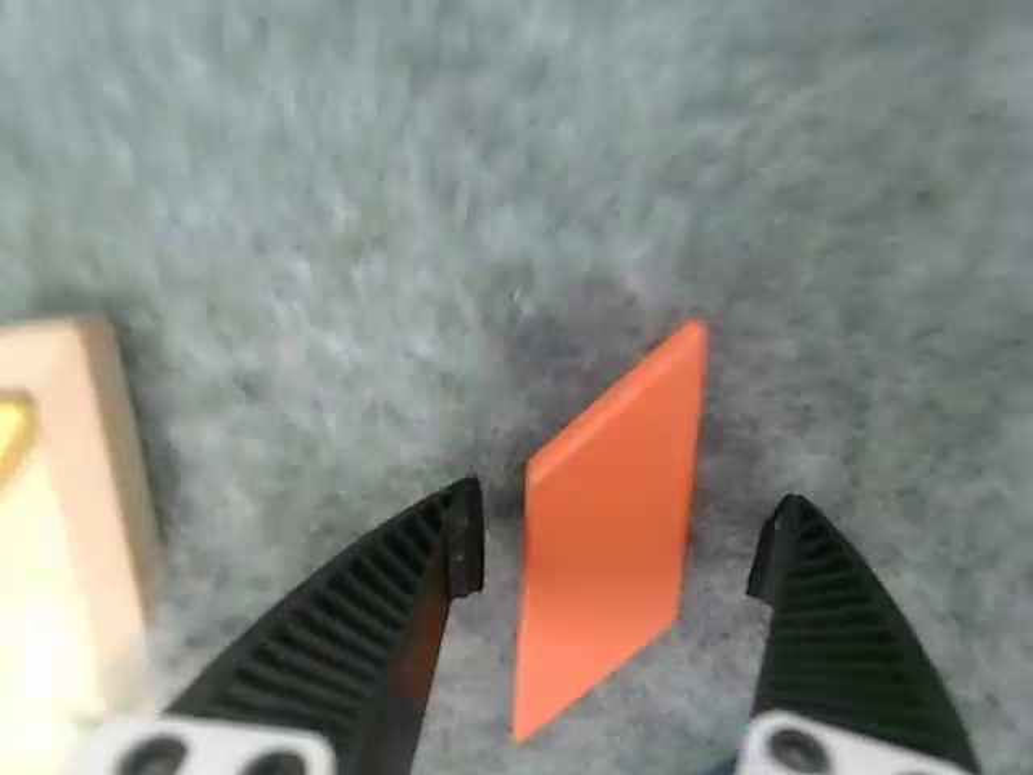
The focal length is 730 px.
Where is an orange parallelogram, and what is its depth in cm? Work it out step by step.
Location: (607, 504)
Opposite edges: (526, 522), (686, 539)
Apparent span = √((686 - 526)² + (539 - 522)²) = 161 px
Physical span ≈ 2.6 cm
Depth = focal length × physical span / apparent span = 730 × 2.6 / 161 = 11.8 cm
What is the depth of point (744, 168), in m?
0.12
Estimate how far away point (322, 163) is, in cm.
11.5
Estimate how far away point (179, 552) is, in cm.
12.4
